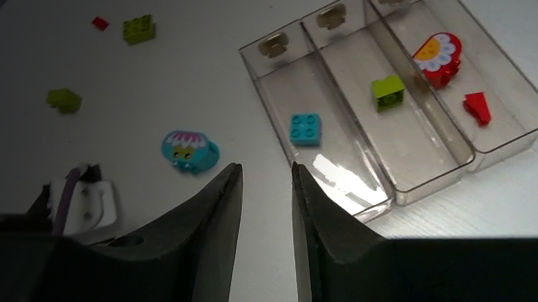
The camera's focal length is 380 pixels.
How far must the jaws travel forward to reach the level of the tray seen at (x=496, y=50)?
0.216 m

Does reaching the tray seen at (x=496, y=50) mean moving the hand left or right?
right

